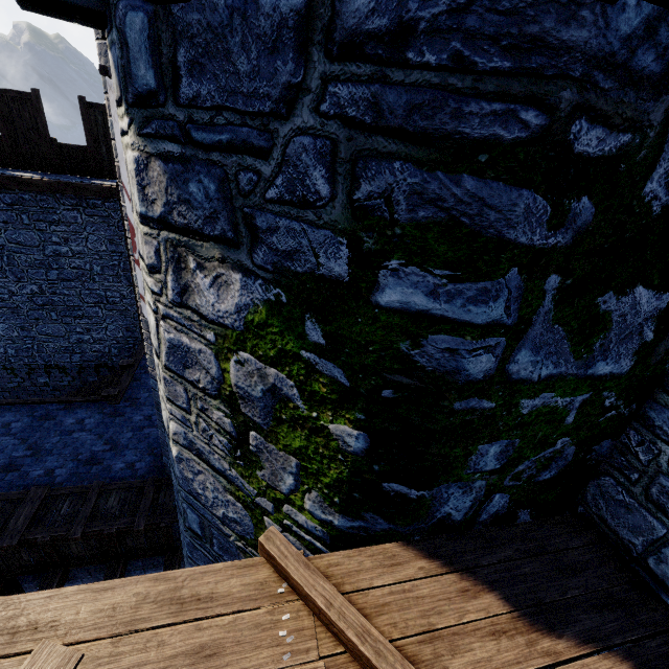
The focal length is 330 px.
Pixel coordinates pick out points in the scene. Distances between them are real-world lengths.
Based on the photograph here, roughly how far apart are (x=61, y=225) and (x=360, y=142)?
37.8ft

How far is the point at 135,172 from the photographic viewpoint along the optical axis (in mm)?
2633

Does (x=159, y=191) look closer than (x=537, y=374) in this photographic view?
No

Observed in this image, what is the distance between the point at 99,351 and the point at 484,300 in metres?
13.4

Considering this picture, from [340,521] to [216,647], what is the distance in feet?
3.79

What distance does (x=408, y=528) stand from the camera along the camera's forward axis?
8.82 ft

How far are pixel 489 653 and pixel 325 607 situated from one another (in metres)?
1.04

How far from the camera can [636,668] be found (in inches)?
80.7

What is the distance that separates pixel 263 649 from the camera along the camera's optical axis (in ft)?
6.23

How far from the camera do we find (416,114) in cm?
145

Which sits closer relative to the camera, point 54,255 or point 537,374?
point 537,374

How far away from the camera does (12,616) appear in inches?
74.3

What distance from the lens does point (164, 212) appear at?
8.55ft

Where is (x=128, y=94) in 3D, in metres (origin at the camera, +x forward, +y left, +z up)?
(2.38, 1.47, 1.70)

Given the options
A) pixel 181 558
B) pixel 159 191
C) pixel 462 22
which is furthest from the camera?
pixel 181 558

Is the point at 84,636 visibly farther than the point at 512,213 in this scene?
Yes

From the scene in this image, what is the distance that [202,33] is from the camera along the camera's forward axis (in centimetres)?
189

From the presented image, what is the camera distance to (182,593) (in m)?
2.08

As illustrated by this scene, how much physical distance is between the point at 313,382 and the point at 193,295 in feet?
4.18

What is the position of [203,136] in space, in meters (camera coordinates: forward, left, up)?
(2.14, 0.84, 1.27)

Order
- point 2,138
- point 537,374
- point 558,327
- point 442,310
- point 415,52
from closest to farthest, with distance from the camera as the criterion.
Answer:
point 415,52
point 442,310
point 558,327
point 537,374
point 2,138

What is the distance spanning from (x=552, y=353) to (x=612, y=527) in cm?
191

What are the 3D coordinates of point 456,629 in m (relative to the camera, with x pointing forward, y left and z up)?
(2.11, -0.77, -1.86)
